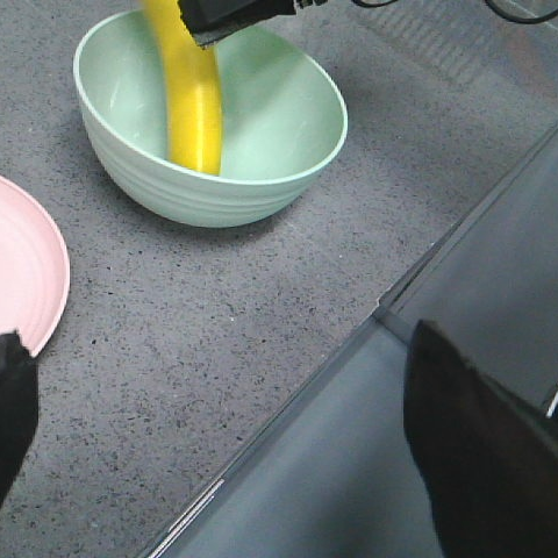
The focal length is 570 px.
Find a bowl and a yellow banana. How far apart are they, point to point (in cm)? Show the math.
Bowl: at (285, 119), depth ≈ 48.0 cm
Yellow banana: at (188, 64), depth ≈ 42.9 cm
Offset in the image plane ≈ 8.2 cm
Depth offset = 48.0 - 42.9 = 5.1 cm
Straight-line distance = sqrt(offset in the image plane^2 + depth offset^2) = sqrt(8.2^2 + 5.1^2) = 9.7 cm
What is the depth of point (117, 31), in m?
0.429
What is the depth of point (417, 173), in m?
0.558
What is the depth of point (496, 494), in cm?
8.0
